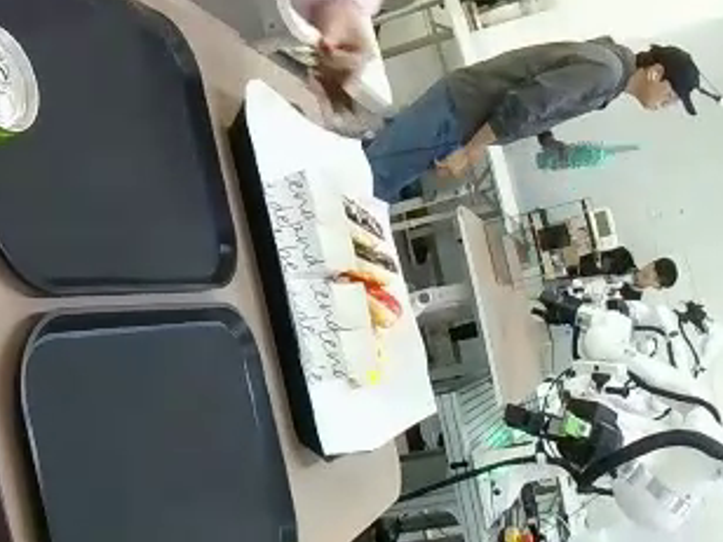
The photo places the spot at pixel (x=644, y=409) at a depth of 1.087 m.
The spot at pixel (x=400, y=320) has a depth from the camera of 1.100 m.
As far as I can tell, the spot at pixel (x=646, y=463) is 1.067 m from the camera.
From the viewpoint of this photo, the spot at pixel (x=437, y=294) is 2.655 m away.
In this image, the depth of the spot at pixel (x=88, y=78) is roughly 0.630 m.
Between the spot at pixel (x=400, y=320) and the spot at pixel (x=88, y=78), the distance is 0.579 m.
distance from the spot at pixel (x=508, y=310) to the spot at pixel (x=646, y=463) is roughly 1.729 m
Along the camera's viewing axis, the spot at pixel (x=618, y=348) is 1.144 m out.
